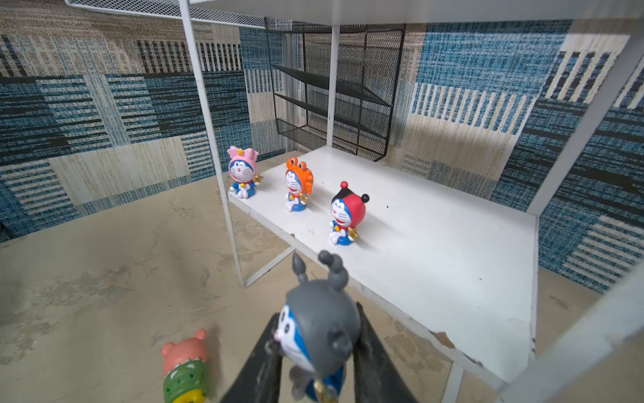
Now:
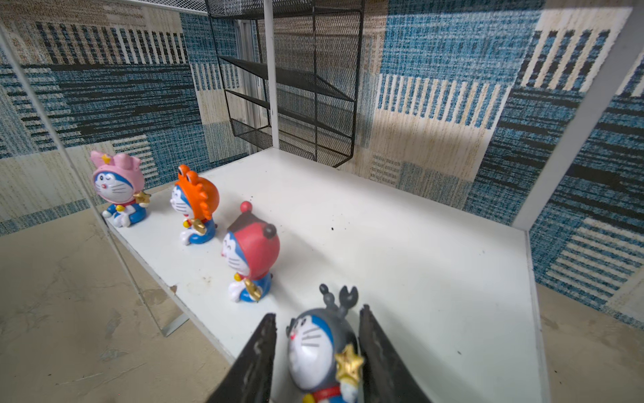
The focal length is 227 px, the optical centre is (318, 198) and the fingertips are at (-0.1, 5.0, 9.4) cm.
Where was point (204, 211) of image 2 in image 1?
[308, 188]
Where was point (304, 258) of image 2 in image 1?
[372, 223]
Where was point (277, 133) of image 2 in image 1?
[332, 135]
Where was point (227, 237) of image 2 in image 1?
[337, 201]
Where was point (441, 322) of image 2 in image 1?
[468, 264]
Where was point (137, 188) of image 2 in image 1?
[255, 172]
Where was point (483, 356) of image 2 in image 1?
[494, 282]
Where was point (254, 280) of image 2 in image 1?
[353, 228]
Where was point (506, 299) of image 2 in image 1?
[515, 255]
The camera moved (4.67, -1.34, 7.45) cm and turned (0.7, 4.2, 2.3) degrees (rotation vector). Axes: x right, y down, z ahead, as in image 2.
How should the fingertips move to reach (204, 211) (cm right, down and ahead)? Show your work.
In image 1: (308, 188)
Lens distortion: small
Corrected for the turn = (308, 188) rotated by (-0.7, -4.2, -2.3) degrees = (291, 191)
Shift in x = 291 - 204 = 87 px
Pixels from centre = 291 - 318 = -27 px
Depth = (focal length * move right - pixels from centre * move ahead) / shift = (227 * 4.67 - (-27) * 7.45) / 87 = (1060.09 - (-201.15)) / 87 = 1261.24 / 87 = 14.5 cm
Right of the camera = (x - centre x) * depth / focal length = (204 - 318) * 14.5 / 227 = -7.3 cm
Down from the camera = (y - centre y) * depth / focal length = (211 - 198) * 14.5 / 227 = 0.8 cm
Offset = (right, down, depth) - fingertips = (-7.3, 0.8, 14.5) - (-0.1, 5.0, 9.4) = (-7.2, -4.2, 5.1) cm
Between the fingers? no
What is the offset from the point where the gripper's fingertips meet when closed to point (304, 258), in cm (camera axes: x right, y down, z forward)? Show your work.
In image 1: (372, 223)
Lens distortion: small
Corrected for the turn = (372, 223) rotated by (-0.7, -4.2, -2.3) degrees = (356, 224)
Shift in x = 356 - 304 = 52 px
Pixels from centre = 356 - 318 = 38 px
Depth = (focal length * move right - pixels from centre * move ahead) / shift = (227 * 4.67 - 38 * 7.45) / 52 = (1060.09 - 283.1) / 52 = 776.99 / 52 = 14.9 cm
Right of the camera ≈ -0.9 cm
Down from the camera ≈ 3.7 cm
Offset = (right, down, depth) - fingertips = (-0.9, 3.7, 14.9) - (-0.1, 5.0, 9.4) = (-0.8, -1.3, 5.5) cm
Between the fingers? no
